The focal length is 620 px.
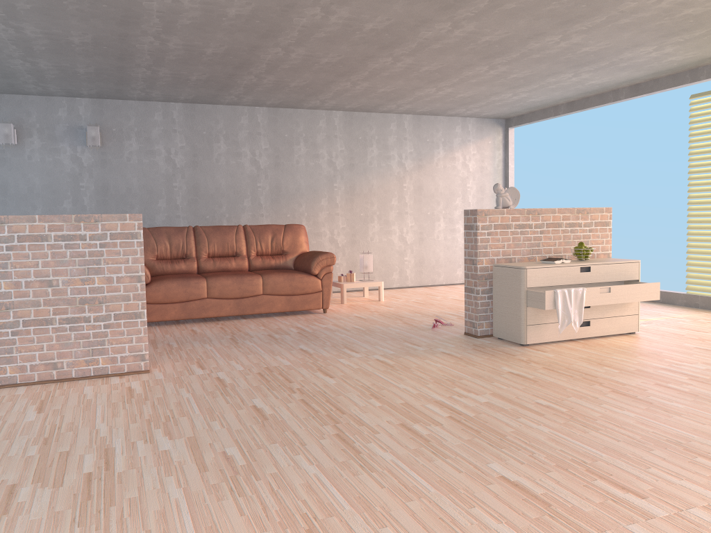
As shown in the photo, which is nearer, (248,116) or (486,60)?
(486,60)

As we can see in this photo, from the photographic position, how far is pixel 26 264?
379cm

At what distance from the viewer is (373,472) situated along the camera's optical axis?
7.90ft

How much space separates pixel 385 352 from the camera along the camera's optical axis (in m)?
4.57

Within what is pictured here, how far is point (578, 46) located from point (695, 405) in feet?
11.4

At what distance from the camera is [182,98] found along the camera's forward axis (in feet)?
23.9

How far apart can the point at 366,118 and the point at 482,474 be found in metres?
6.75

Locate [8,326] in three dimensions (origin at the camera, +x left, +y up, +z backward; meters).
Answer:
(2.13, -0.37, -3.77)

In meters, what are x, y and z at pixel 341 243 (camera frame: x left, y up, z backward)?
(0.20, 0.31, -8.45)

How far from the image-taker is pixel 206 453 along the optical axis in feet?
8.65

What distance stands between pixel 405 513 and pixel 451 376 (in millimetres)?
1840

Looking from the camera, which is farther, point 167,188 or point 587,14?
point 167,188

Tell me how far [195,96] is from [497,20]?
3.91 m

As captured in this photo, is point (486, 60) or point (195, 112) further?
point (195, 112)

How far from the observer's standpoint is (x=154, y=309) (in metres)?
5.92

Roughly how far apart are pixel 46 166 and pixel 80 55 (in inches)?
85.1

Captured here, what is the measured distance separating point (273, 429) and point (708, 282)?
530 centimetres

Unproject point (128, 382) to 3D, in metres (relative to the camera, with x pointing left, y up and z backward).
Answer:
(1.42, -0.73, -3.85)

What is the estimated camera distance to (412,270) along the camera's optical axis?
8892 mm

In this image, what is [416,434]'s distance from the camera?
111 inches

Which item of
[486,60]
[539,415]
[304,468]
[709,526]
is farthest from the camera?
[486,60]

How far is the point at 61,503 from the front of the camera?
2.19 m

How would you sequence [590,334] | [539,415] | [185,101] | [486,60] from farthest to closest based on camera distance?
[185,101], [486,60], [590,334], [539,415]
